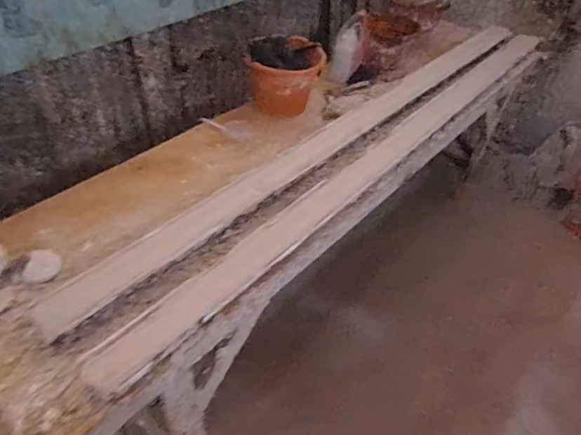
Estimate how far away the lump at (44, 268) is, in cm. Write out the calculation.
Edges: (24, 266), (61, 266)
Real size ≈ 8.4 cm
Size in pixels = 61 − 24 = 37 px
Focal length ≈ 440 px
Distance from the camera = focal length × real size / size in pixels = 440 × 8.4 / 37 = 99.9 cm
